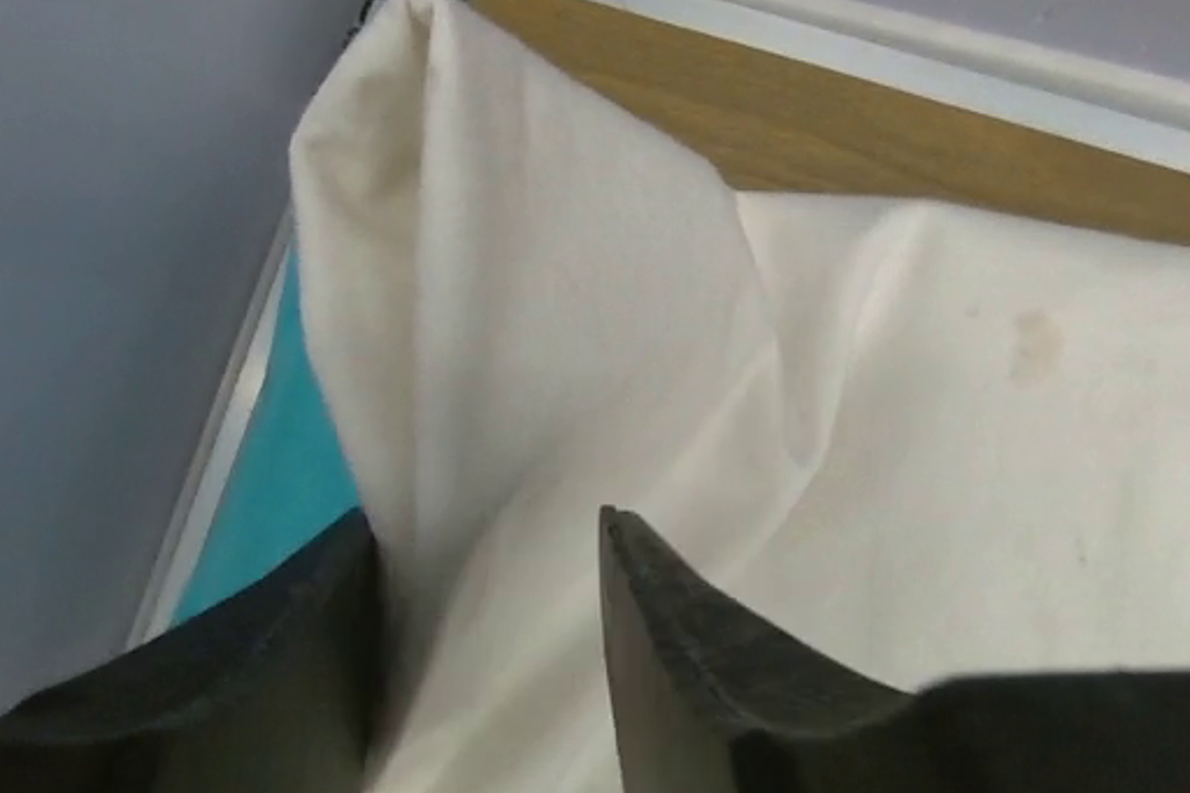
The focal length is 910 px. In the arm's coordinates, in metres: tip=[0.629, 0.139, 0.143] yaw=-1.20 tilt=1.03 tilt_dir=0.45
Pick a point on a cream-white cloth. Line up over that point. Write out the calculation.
Cream-white cloth: pixel (949, 436)
Going straight down, the gripper lands at: (495, 524)
Gap right in the picture ~ 0.094 m
Gap up in the picture ~ 0.020 m
Picture right, in the arm's axes = (cos(yaw), sin(yaw)) = (cos(-1.20), sin(-1.20)) = (0.362, -0.932)
Picture up, in the arm's axes = (-sin(yaw), cos(yaw)) = (0.932, 0.362)
Move = gap right * picture right + gap up * picture up = 0.094 * (0.362, -0.932) + 0.020 * (0.932, 0.362) = (0.053, -0.080) m
Goal = tip + move = (0.629, 0.139) + (0.053, -0.080) = (0.682, 0.059) m
Distance to move = sqrt(0.053**2 + (-0.080)**2) = 0.096 m
Lined up to begin with (within 0.02 m)? 0.096 >= 0.02, so no
